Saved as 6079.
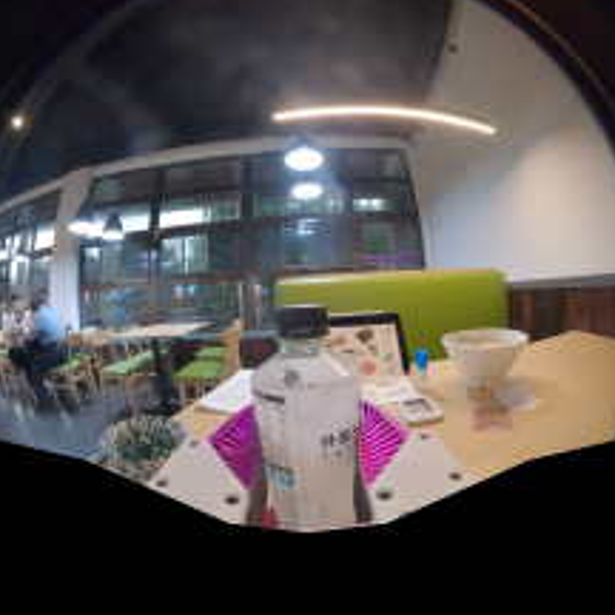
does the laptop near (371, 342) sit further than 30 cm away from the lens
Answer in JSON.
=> {"estimate": true}
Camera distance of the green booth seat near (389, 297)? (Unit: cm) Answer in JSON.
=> {"estimate_cm": 117}
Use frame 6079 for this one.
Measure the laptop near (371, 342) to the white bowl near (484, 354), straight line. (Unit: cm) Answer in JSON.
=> {"estimate_cm": 34}
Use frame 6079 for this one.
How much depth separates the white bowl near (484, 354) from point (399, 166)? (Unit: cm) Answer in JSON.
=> {"estimate_cm": 247}
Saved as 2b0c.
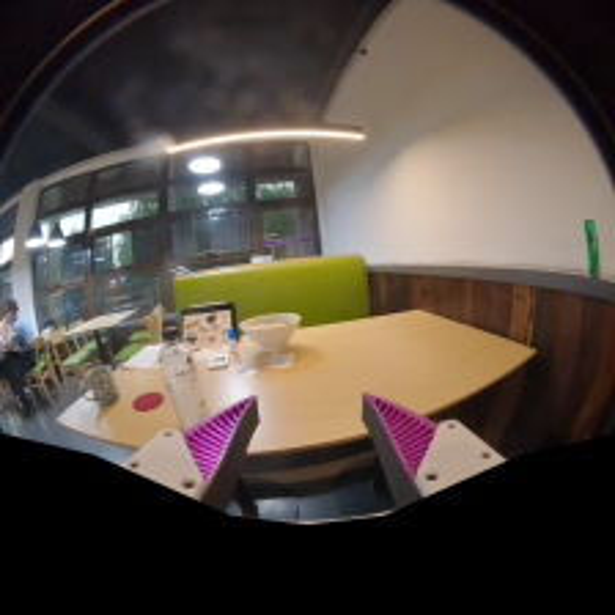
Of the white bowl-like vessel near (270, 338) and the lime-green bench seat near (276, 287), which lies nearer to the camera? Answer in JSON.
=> {"estimate": "white bowl-like vessel"}
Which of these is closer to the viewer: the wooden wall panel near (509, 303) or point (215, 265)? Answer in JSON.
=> {"estimate": "wooden wall panel near (509, 303)"}
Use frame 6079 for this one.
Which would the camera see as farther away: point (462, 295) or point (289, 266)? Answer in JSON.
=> {"estimate": "point (289, 266)"}
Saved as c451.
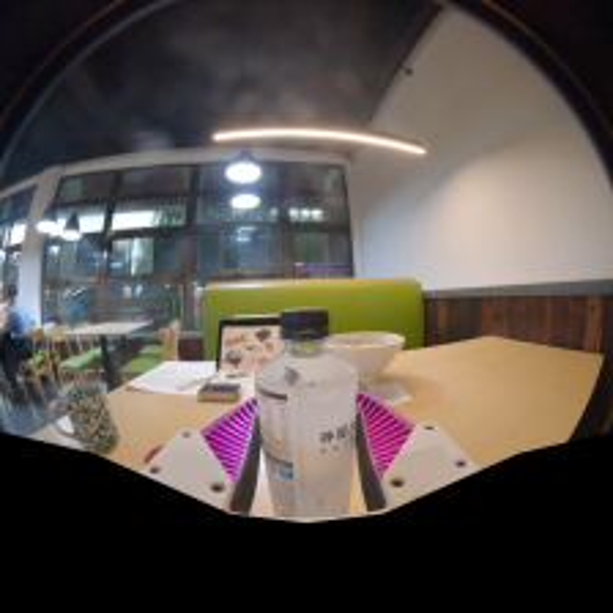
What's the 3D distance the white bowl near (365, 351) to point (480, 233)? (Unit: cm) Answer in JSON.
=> {"estimate_cm": 122}
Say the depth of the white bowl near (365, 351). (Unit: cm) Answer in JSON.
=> {"estimate_cm": 44}
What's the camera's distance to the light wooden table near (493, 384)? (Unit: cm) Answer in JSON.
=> {"estimate_cm": 37}
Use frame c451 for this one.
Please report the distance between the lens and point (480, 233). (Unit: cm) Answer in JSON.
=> {"estimate_cm": 109}
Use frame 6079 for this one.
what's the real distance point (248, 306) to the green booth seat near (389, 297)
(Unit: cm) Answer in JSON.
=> {"estimate_cm": 209}
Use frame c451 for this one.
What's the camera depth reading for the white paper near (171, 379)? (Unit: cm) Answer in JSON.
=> {"estimate_cm": 54}
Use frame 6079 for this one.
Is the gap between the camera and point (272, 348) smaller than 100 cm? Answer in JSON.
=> {"estimate": false}
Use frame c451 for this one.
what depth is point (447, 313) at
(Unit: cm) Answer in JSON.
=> {"estimate_cm": 114}
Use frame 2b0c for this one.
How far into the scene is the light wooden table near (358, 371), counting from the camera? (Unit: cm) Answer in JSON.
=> {"estimate_cm": 56}
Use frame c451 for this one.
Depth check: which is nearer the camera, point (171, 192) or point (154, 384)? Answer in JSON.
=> {"estimate": "point (154, 384)"}
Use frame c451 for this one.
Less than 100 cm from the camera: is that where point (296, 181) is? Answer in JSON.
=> {"estimate": false}
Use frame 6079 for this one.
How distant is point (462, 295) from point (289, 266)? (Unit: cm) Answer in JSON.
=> {"estimate_cm": 212}
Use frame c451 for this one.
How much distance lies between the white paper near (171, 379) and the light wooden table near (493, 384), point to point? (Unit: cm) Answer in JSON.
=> {"estimate_cm": 79}
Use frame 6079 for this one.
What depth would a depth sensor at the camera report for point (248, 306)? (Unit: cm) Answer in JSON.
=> {"estimate_cm": 295}
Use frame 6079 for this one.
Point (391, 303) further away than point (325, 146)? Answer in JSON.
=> {"estimate": false}
